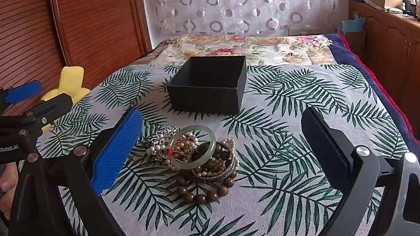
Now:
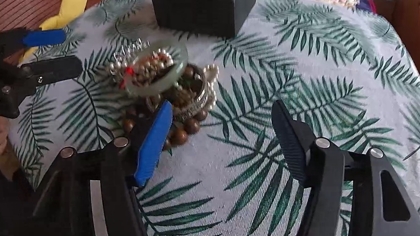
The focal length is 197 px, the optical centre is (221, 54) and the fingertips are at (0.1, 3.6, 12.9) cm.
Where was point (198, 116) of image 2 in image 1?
[231, 175]
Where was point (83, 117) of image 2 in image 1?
[135, 190]
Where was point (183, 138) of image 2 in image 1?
[226, 191]
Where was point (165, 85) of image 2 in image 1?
[204, 160]
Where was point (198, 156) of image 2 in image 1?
[237, 199]
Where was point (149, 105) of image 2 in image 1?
[194, 174]
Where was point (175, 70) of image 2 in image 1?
[210, 148]
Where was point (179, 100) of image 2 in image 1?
[214, 167]
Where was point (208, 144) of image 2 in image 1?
[242, 191]
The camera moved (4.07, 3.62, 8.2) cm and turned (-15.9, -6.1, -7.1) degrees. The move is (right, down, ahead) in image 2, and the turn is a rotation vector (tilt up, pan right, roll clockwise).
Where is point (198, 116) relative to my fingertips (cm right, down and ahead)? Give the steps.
In image 1: (231, 175)
Lens distortion: large, but it mostly cancels out here
Without the rotation = (231, 175) rotated by (15.9, 6.1, 7.1) degrees = (240, 111)
Disparity in x = 240 - 198 = 42 px
Pixels from centre = 240 - 221 = 19 px
Depth = (focal length * move right - pixels from centre * move ahead) / disparity = (197 * 4.07 - 19 * 8.2) / 42 = (801.79 - 155.8) / 42 = 645.99 / 42 = 15.4 cm
Right of the camera ~ -1.9 cm
Down from the camera ~ 5.0 cm
From the fingertips = (right, down, depth) - fingertips = (-1.9, 5.0, 15.4) - (0.1, 3.6, 12.9) = (-2.0, 1.4, 2.5) cm
Between the fingers? no
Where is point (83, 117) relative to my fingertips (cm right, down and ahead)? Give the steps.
In image 1: (135, 190)
Lens distortion: too large to triangulate
Depth by eye ~ 16.4 cm
Right of the camera ~ -14.8 cm
Down from the camera ~ 6.8 cm
From the fingertips = (right, down, depth) - fingertips = (-14.8, 6.8, 16.4) - (0.1, 3.6, 12.9) = (-14.9, 3.2, 3.5) cm
Between the fingers? no
